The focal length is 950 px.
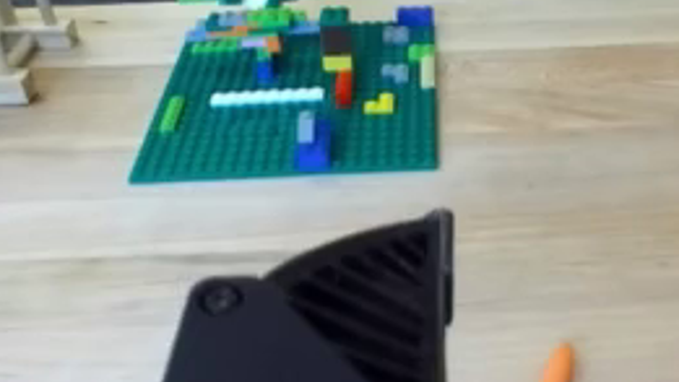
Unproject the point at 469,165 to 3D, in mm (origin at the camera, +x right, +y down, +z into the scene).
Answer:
(68, -14, 488)

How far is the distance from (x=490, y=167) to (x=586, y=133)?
0.200 ft

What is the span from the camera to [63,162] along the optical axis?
20.82 inches

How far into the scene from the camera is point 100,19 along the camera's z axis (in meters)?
0.665

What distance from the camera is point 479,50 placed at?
58.1 centimetres

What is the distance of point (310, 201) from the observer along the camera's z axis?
47.8cm

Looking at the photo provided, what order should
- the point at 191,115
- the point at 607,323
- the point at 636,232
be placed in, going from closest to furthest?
1. the point at 607,323
2. the point at 636,232
3. the point at 191,115

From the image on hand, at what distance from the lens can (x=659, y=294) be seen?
0.400m

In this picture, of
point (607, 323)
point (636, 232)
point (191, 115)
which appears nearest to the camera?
point (607, 323)

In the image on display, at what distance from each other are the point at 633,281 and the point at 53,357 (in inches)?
9.74

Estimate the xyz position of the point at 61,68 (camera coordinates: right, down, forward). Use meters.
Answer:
(-0.171, -0.077, 0.614)

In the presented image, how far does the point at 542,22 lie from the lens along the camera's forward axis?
60.4 centimetres

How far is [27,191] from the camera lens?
20.17 inches

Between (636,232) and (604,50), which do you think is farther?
(604,50)

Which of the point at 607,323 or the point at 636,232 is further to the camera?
the point at 636,232

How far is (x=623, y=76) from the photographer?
54.2 centimetres

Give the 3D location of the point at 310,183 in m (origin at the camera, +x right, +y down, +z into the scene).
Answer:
(-0.014, -0.004, 0.491)

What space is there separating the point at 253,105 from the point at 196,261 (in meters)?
0.130

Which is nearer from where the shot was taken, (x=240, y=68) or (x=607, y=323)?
(x=607, y=323)

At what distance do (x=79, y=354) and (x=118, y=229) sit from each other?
0.082 meters

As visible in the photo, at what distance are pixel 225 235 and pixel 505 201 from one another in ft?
0.449

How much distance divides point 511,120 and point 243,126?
0.149m

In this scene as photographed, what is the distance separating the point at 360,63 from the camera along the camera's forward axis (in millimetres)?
576
